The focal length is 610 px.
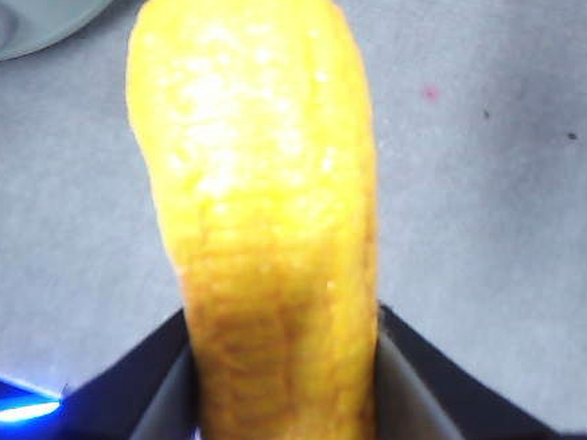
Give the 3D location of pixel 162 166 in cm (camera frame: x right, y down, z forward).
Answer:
(-2.1, -0.9, 9.5)

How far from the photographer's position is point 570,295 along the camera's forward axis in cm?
36.8

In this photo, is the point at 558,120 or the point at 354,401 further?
the point at 558,120

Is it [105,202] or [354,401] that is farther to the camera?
[105,202]

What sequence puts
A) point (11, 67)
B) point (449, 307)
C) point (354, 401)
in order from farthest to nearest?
point (11, 67) → point (449, 307) → point (354, 401)

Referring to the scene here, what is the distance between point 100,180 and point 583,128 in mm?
307

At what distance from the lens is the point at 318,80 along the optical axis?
95mm

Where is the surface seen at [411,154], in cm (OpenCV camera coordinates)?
(7.5, -4.2, 38.2)

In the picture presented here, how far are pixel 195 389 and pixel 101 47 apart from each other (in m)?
0.34

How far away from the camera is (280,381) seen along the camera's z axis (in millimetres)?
102

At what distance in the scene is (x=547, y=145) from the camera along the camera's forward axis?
377mm

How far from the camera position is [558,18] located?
38.5 cm

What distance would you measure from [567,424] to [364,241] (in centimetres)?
32.0

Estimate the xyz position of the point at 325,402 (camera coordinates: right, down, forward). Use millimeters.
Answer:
(5, 31, 105)

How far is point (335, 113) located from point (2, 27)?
299 millimetres

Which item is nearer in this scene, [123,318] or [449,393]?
[449,393]

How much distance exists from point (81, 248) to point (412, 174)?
21.6cm

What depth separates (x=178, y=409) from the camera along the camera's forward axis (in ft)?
0.36

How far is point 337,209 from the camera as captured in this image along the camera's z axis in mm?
97

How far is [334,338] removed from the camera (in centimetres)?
10.3

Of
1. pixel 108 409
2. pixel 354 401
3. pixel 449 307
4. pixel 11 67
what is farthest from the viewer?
pixel 11 67

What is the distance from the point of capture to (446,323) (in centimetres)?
37.1
